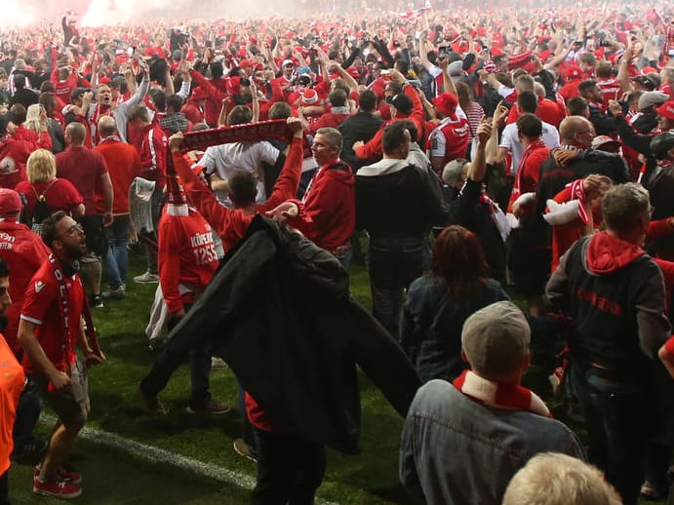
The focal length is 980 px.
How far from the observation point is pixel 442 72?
15002mm

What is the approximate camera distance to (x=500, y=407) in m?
3.23

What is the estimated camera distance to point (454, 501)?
3.32 meters

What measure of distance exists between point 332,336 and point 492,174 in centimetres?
468

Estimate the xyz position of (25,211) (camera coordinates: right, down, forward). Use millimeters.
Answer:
(-2587, -340, 8207)

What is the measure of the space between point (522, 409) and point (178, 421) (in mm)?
4241

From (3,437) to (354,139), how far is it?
21.1 feet

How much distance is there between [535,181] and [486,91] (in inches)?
258

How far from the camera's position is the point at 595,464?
5.28 meters

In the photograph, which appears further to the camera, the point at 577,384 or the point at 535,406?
the point at 577,384

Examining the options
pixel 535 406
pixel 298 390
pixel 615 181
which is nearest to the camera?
pixel 535 406

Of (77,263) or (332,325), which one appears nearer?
(332,325)

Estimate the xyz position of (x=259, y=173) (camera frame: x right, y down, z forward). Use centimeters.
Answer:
(-70, -72, 904)

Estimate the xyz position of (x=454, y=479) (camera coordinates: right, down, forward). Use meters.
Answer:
(0.40, 0.77, 3.29)

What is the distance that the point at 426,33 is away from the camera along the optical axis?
27770mm

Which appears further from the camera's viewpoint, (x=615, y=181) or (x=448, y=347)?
(x=615, y=181)

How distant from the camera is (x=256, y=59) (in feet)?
68.3

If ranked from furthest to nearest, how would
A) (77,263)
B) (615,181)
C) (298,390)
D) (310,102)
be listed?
(310,102) > (615,181) > (77,263) > (298,390)

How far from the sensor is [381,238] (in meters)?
7.28

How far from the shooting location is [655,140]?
732cm

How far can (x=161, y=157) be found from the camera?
32.8 feet

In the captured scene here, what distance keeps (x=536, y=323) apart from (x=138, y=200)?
6655mm

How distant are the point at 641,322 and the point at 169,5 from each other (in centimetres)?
6360
